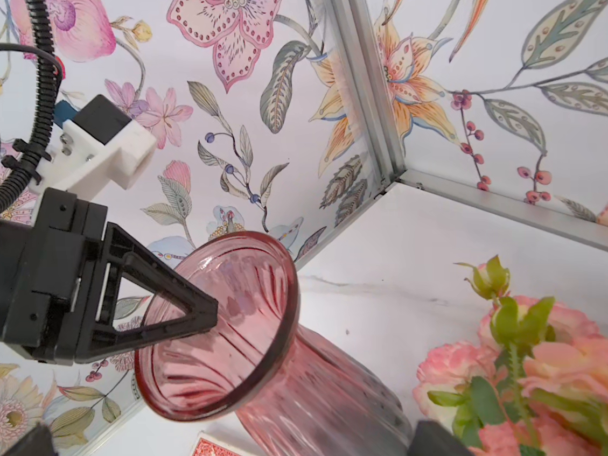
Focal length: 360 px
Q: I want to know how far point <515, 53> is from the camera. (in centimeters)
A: 38.4 centimeters.
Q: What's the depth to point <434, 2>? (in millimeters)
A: 407 millimeters.
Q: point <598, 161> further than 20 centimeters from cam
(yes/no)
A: Yes.
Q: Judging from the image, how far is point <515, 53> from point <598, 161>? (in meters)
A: 0.118 meters.
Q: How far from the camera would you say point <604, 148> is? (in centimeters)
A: 38.1 centimeters.
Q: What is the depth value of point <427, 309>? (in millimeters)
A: 396 millimeters.
